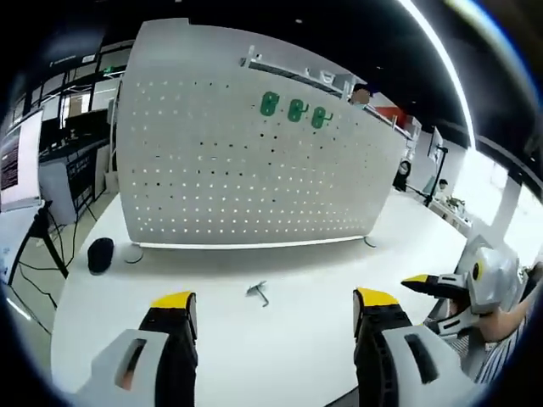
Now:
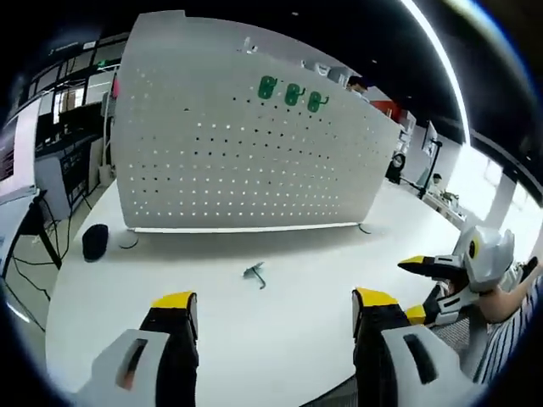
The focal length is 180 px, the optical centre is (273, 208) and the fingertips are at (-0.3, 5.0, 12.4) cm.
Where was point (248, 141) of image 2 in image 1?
[251, 158]
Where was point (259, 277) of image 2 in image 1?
[262, 295]
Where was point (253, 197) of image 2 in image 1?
[257, 214]
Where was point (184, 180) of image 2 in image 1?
[187, 198]
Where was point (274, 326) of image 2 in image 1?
[276, 343]
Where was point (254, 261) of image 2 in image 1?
[257, 279]
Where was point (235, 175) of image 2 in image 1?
[238, 192]
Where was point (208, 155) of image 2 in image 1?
[211, 173]
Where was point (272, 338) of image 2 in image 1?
[274, 354]
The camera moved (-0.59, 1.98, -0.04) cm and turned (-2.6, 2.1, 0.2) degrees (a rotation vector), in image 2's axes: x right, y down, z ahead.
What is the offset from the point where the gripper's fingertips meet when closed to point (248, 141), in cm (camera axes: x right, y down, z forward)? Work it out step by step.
Same point in image 1: (251, 158)
Lens distortion: small
Without the rotation = (251, 158) rotated by (2.6, -2.1, -0.2) degrees = (244, 149)
Shift in y = 149 - 141 = 8 px, too small to triangulate
Estimated depth ~ 31.0 cm
Right of the camera ~ -4.5 cm
Down from the camera ~ -12.4 cm
From the fingertips = (right, down, depth) - fingertips = (-4.5, -12.4, 31.0) - (-0.3, 5.0, 12.4) = (-4.2, -17.4, 18.6) cm
Between the fingers? no
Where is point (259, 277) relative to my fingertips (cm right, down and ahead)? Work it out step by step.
Same point in image 1: (262, 295)
Lens distortion: small
Without the rotation = (262, 295) rotated by (2.6, -2.1, -0.2) degrees = (256, 285)
Shift in y = 285 - 277 = 8 px, too small to triangulate
Estimated depth ~ 31.2 cm
Right of the camera ~ -2.5 cm
Down from the camera ~ 12.6 cm
From the fingertips = (right, down, depth) - fingertips = (-2.5, 12.6, 31.2) - (-0.3, 5.0, 12.4) = (-2.2, 7.6, 18.8) cm
Between the fingers? no
